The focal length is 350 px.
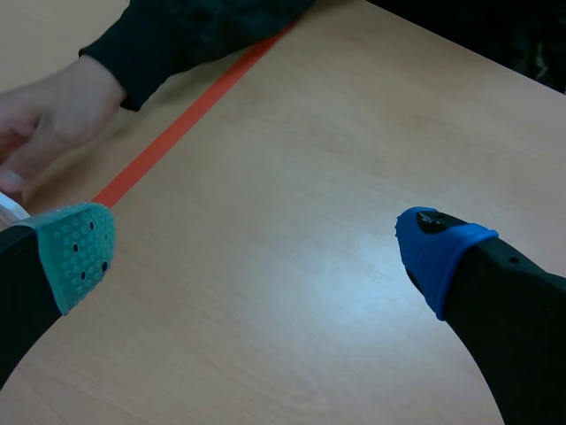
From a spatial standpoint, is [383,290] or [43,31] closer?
[383,290]

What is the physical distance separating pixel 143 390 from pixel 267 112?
1.005ft

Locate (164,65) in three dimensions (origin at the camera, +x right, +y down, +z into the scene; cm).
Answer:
(-12.3, -14.5, 34.2)

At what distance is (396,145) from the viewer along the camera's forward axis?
422 millimetres

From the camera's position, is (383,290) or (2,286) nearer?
(2,286)

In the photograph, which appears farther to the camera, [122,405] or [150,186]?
[150,186]

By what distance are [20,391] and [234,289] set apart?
173 mm

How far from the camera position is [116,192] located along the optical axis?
13.18 inches

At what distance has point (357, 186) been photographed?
38.6cm

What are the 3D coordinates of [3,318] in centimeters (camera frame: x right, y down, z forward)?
(-6.4, 2.4, 7.6)

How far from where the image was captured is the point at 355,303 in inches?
12.87

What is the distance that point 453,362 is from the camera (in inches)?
12.42

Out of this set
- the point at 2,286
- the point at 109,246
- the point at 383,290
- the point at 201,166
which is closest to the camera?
the point at 2,286

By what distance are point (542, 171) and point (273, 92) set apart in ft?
1.187

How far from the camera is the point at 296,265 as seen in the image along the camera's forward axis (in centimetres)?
33.3

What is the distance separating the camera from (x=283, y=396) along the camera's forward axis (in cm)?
28.2

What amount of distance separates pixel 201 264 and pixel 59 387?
0.139 m

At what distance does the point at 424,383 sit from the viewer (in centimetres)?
30.4

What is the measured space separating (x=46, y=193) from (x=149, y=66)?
155 millimetres

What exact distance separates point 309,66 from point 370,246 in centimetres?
25.6

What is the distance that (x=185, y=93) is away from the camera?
0.404m

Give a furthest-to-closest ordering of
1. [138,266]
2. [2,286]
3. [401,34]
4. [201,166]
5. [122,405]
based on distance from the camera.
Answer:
[401,34], [201,166], [138,266], [122,405], [2,286]

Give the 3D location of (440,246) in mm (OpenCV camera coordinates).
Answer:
(40, 9, 91)
